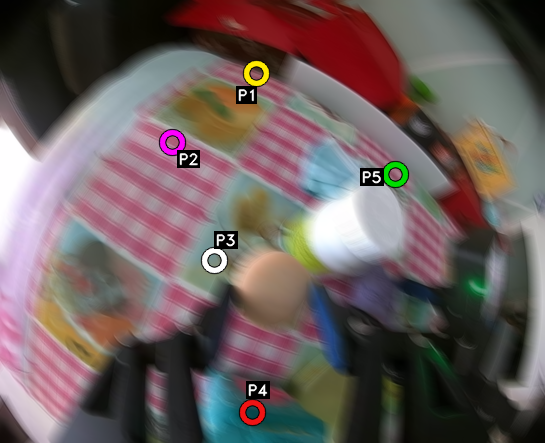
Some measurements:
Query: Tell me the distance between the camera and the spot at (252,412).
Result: 8 cm
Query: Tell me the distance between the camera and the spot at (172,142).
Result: 18 cm
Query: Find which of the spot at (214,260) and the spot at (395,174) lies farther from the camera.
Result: the spot at (395,174)
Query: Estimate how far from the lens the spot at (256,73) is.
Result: 25 cm
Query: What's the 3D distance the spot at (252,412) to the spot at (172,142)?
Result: 23 cm
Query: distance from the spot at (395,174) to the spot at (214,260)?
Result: 29 cm
